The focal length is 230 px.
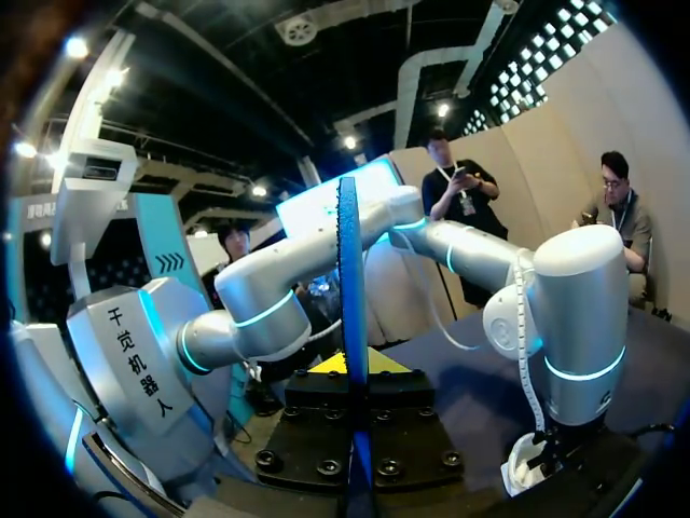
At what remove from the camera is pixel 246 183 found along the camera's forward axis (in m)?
4.79

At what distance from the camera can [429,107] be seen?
14.819 feet

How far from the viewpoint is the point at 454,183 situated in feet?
4.32

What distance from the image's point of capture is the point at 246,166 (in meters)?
4.49

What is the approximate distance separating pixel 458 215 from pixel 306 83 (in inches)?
145.25

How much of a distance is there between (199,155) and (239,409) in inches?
177.47

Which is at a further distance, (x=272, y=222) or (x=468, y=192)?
(x=272, y=222)

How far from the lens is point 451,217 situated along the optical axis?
1505 millimetres

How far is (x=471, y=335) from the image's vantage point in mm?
785

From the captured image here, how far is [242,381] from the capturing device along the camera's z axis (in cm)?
207.8

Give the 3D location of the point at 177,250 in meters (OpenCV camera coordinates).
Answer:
(-2.028, -0.162, 1.911)

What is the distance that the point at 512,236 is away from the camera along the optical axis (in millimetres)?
2005

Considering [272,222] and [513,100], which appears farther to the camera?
[513,100]

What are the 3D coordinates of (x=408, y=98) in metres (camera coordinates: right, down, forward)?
(1.085, -3.811, 4.099)

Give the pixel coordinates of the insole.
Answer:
(349, 281)

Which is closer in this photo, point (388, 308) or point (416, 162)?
point (416, 162)

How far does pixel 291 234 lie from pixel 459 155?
71.12 inches

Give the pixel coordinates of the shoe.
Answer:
[525,466]

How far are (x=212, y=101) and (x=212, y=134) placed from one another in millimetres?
796
